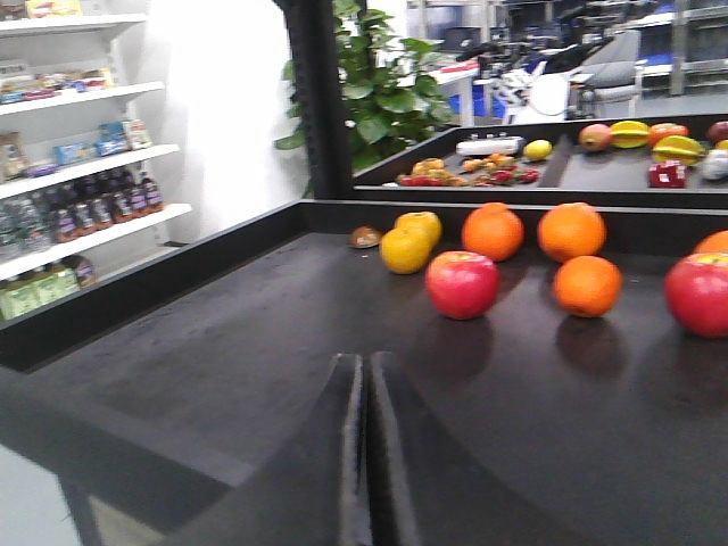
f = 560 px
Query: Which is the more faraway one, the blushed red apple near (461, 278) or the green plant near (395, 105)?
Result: The green plant
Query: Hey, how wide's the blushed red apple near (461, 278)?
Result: 0.09 m
